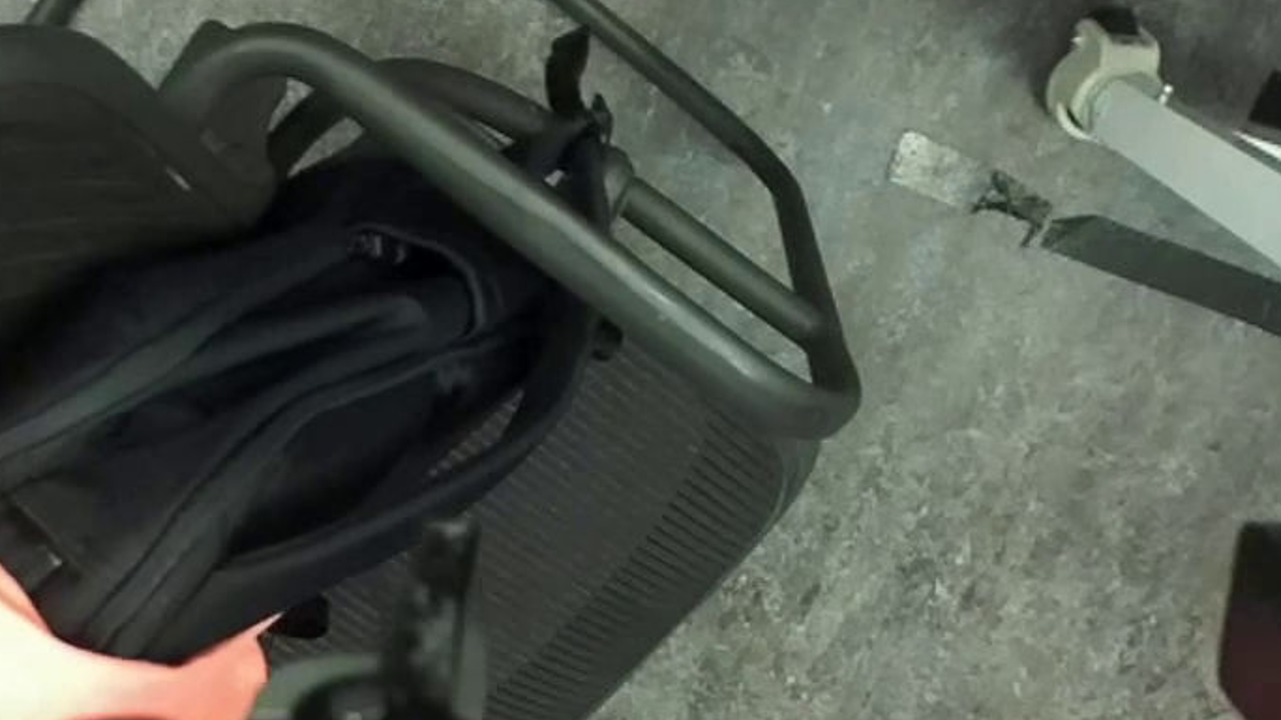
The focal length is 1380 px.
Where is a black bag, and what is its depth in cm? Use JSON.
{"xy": [226, 428], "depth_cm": 51.8}
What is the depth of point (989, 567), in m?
1.50
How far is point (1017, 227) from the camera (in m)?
1.34
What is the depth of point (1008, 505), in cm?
147.3
